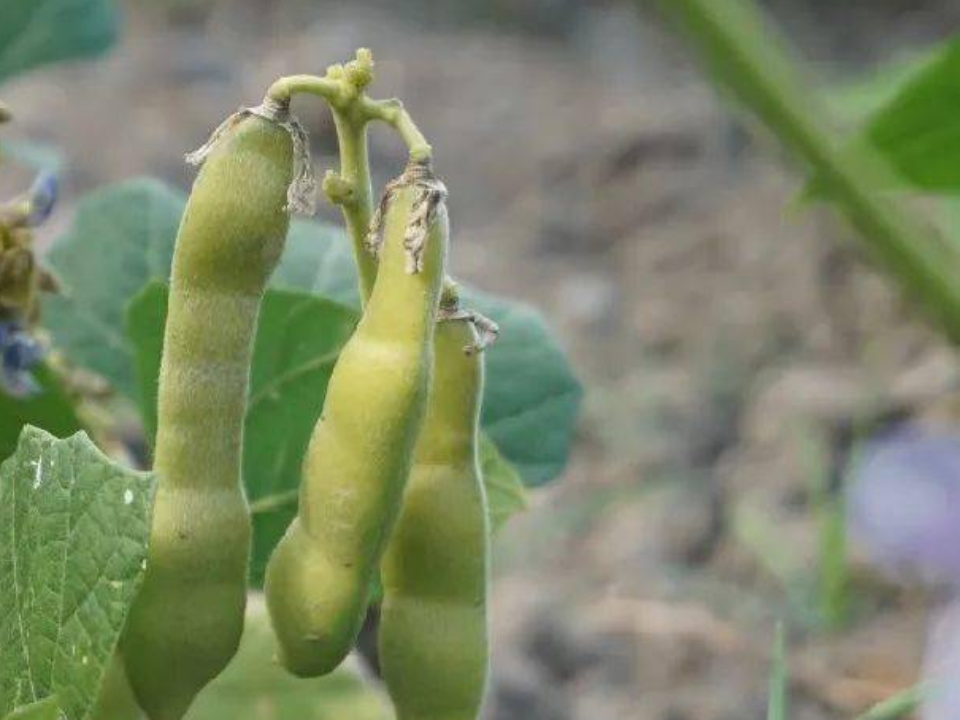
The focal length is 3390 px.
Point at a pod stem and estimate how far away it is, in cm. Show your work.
Pixel: (354, 143)
Opposite edges: (340, 65), (365, 302)
Size in the image = √((365 − 340)² + (302 − 65)²) = 238 px
Physical size ≈ 3.4 cm
Depth = focal length × physical size ÷ size in the image = 3390 × 3.4 ÷ 238 = 48.4 cm
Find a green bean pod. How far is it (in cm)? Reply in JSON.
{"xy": [211, 414], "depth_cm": 49.2}
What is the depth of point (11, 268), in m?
0.544
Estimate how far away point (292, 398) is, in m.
0.571
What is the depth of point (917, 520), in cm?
75.1
